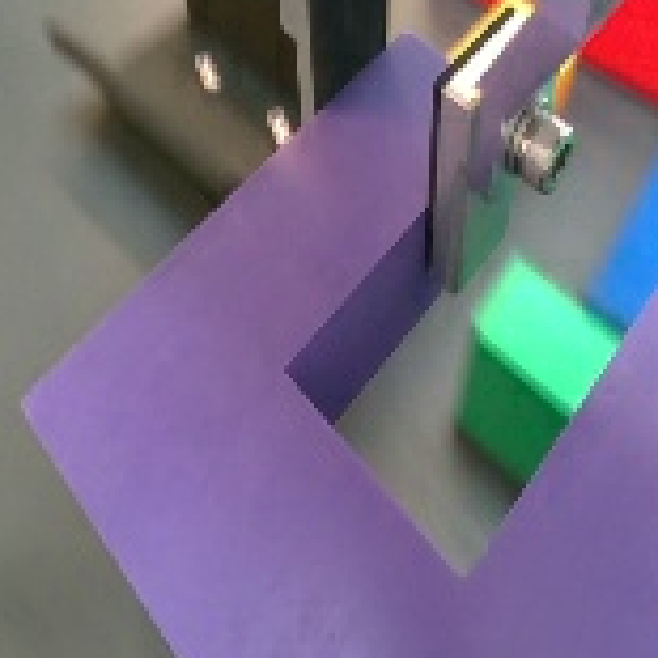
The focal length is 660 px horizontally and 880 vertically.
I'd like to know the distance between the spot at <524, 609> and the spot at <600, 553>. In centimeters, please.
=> 1.5cm.
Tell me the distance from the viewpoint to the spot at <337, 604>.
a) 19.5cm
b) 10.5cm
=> b
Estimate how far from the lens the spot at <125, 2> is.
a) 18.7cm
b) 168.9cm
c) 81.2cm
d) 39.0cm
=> d
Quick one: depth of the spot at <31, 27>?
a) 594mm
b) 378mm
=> b
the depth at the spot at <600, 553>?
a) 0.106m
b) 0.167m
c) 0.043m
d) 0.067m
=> a
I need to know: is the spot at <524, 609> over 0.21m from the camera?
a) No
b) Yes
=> a
